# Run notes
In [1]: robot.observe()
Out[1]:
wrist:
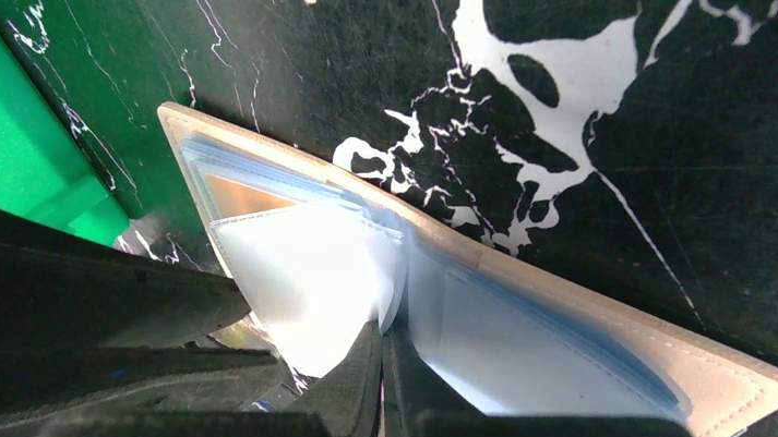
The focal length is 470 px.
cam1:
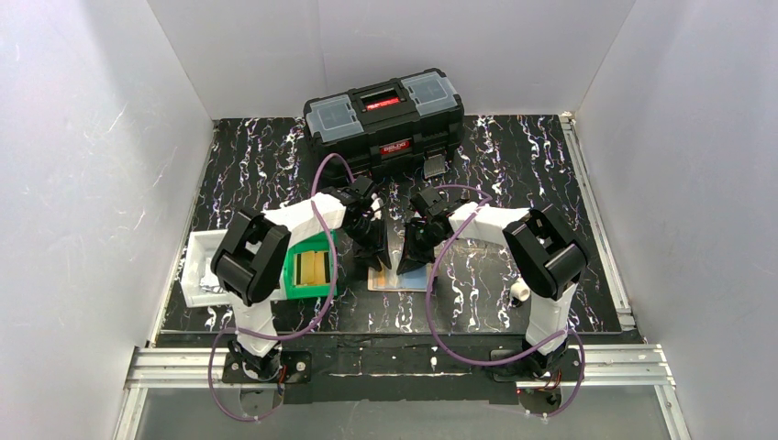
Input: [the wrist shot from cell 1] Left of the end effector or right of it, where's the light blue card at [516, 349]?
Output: right
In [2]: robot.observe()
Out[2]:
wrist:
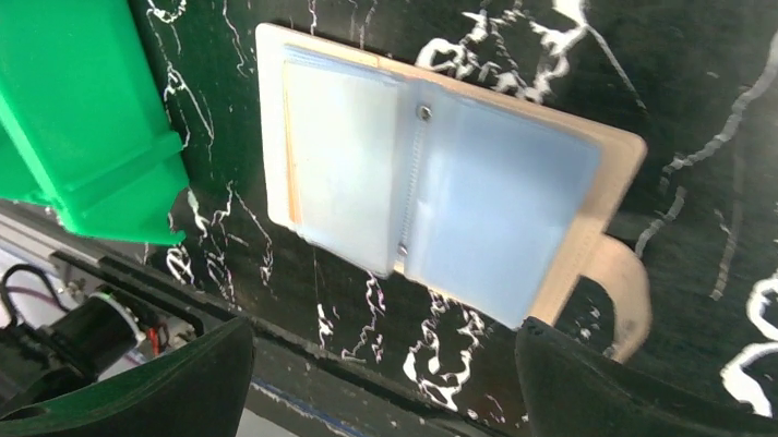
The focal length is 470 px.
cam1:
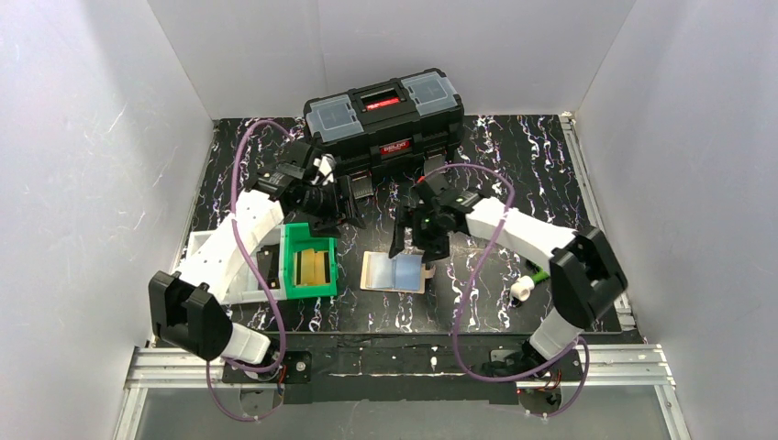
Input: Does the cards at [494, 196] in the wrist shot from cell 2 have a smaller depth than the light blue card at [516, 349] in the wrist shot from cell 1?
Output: no
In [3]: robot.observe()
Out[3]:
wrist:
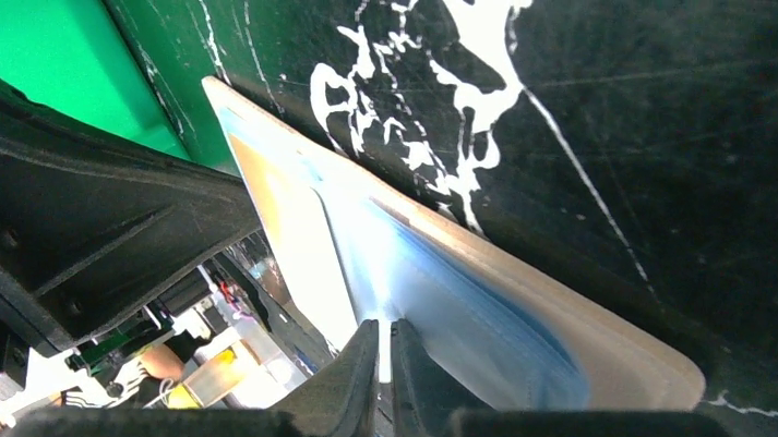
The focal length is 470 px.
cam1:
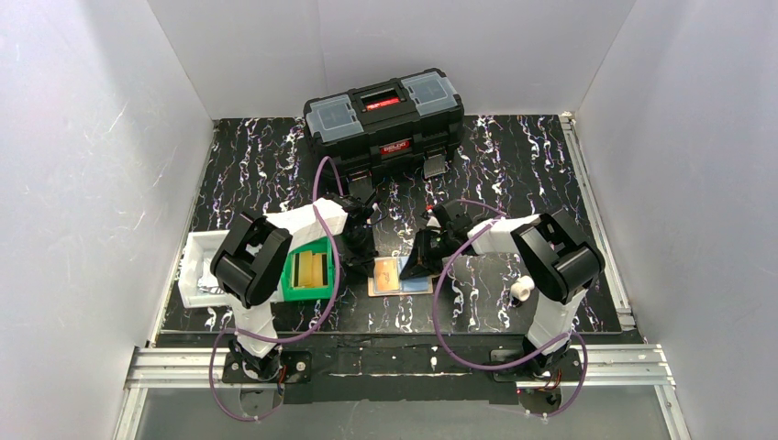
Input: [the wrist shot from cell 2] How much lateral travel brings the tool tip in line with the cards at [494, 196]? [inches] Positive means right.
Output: 1.7
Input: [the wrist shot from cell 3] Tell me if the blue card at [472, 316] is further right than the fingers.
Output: yes
